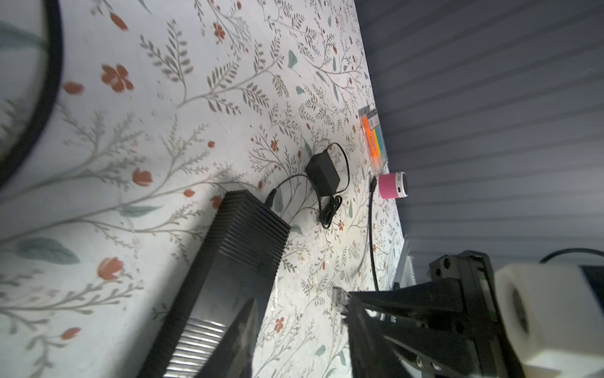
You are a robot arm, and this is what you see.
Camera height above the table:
17 cm
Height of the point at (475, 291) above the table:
17 cm
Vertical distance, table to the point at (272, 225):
3 cm
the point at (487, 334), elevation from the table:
17 cm
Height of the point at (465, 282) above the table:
16 cm
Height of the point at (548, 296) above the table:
19 cm
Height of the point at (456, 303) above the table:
16 cm
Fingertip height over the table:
10 cm
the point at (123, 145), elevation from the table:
0 cm
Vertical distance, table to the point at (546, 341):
19 cm
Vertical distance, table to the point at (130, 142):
0 cm
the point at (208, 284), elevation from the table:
3 cm
